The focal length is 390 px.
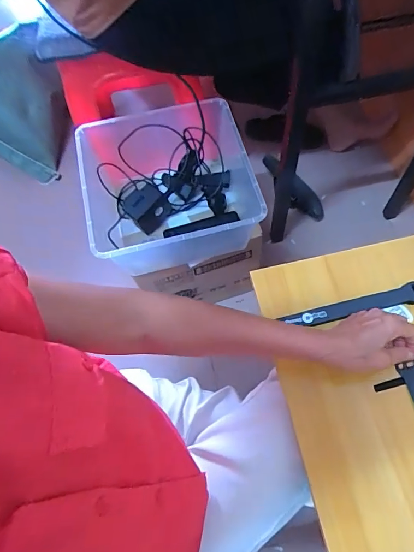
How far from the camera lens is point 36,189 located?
1.31 meters

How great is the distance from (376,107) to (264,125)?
33.4 centimetres

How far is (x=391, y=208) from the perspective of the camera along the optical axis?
110.3 cm

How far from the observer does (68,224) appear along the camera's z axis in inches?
52.37

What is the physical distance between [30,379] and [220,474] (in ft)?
0.99

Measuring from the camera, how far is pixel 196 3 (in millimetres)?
664

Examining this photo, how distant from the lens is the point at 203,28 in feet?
2.34

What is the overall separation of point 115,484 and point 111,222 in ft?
1.97

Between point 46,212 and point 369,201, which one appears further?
point 46,212

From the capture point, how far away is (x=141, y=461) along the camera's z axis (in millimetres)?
370

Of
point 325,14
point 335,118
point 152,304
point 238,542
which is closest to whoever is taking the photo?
point 152,304

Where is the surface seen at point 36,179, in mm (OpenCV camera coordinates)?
(-544, -311, 1290)

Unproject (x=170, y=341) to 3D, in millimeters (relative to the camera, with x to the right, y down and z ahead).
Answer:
(-36, 66, 397)

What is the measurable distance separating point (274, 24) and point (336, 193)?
0.62 m

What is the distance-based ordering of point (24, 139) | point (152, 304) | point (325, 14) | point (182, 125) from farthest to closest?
point (24, 139) → point (182, 125) → point (325, 14) → point (152, 304)

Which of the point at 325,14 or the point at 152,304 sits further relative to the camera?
the point at 325,14

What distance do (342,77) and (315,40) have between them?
4.69 inches

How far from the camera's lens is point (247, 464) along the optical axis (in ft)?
1.50

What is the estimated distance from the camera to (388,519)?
1.375 ft

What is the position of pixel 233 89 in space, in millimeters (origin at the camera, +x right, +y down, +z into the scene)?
(62, -424, 869)

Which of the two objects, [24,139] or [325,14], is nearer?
[325,14]

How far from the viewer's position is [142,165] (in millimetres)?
836

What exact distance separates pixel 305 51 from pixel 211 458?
71.4 cm
